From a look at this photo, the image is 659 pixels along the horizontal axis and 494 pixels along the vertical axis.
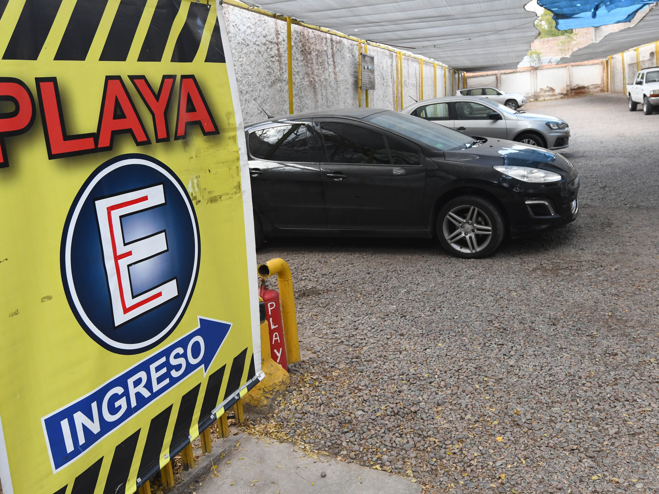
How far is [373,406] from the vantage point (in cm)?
315

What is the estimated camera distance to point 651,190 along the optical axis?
820 cm

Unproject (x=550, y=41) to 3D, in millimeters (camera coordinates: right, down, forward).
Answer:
(22667, -21183, 57175)

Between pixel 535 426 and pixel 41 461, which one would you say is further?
pixel 535 426

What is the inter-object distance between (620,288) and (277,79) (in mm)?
7204

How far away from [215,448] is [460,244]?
3.71 m

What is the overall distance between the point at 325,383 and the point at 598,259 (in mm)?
3367

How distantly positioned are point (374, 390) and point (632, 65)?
36663 millimetres

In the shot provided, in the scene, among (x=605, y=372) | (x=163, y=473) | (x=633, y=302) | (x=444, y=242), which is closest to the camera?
(x=163, y=473)

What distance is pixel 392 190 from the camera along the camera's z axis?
571 centimetres

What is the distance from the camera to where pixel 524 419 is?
2.95 m

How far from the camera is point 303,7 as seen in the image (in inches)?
317

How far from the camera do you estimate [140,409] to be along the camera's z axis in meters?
2.13

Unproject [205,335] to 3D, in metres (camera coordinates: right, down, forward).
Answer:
(-0.56, 0.40, 2.47)

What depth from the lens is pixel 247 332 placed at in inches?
109

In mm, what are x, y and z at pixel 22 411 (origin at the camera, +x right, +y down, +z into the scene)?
(-929, 499, 1654)

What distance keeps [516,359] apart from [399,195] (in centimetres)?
252

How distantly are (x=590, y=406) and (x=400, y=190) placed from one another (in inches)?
122

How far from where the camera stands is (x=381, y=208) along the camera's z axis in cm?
579

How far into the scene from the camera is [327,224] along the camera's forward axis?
605 cm

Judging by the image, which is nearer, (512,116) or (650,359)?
(650,359)

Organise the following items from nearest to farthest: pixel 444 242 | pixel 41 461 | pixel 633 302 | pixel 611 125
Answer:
1. pixel 41 461
2. pixel 633 302
3. pixel 444 242
4. pixel 611 125

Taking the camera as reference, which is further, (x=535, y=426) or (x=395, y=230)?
(x=395, y=230)
